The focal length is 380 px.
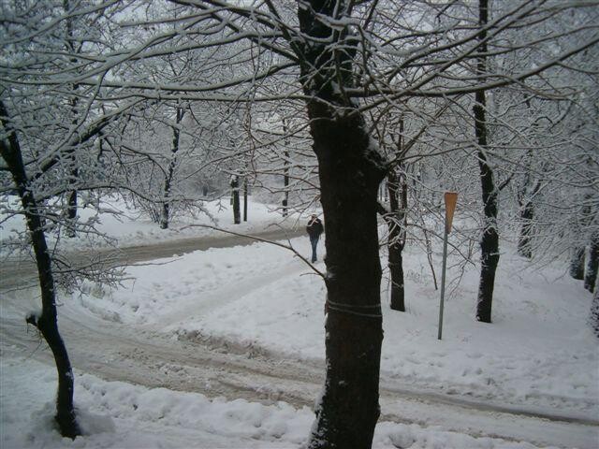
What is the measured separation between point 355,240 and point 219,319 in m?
6.95

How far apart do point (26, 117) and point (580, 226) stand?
11.7m

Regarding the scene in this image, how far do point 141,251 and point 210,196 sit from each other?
12746mm

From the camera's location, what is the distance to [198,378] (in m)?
6.64

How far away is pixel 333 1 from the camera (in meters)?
2.91

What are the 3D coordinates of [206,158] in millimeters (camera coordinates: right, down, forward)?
(-1031, -730, 4215)

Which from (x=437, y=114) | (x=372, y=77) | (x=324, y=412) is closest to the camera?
(x=372, y=77)

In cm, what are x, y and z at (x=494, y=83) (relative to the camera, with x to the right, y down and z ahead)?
(108, -78, 211)

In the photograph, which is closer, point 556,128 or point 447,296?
point 556,128

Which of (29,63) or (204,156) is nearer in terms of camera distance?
(29,63)

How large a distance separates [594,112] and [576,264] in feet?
50.4

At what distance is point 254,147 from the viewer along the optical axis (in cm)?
276

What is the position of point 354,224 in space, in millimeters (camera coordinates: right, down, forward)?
(416, -4, 2895)

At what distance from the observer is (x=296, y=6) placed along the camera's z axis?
417 centimetres

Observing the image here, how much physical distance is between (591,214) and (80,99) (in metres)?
10.5

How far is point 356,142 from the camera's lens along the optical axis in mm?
2850

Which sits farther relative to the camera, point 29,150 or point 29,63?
point 29,150

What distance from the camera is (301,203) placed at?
26.0 ft

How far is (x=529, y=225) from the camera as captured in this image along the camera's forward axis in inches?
452

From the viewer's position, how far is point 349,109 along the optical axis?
271 cm

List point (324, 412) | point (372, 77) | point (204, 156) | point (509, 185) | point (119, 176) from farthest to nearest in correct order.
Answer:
point (509, 185) → point (119, 176) → point (204, 156) → point (324, 412) → point (372, 77)

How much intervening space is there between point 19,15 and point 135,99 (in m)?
0.93

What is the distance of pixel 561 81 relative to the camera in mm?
3297
